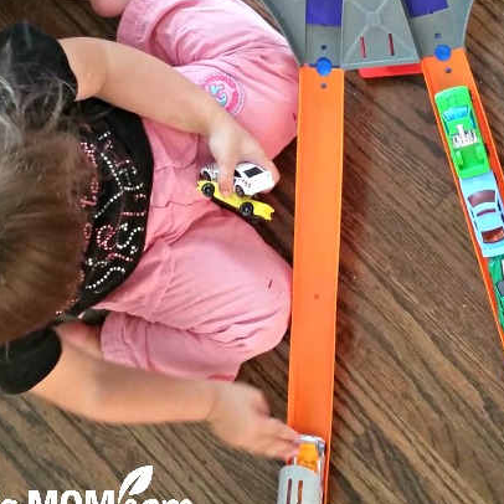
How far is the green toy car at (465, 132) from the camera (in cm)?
86.5
